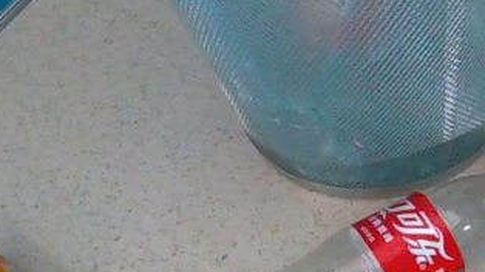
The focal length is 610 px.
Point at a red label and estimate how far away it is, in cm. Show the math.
Pixel: (406, 235)
Opposite edges: (380, 265), (445, 226)
Size in the image = sqrt((445 - 380)^2 + (265 - 226)^2) = 76 px
Physical size ≈ 4.4 cm
Distance = focal length * physical size / size in the image = 610 * 4.4 / 76 = 35.3 cm
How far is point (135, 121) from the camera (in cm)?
54.2
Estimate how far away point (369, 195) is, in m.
0.430
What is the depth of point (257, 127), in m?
0.406
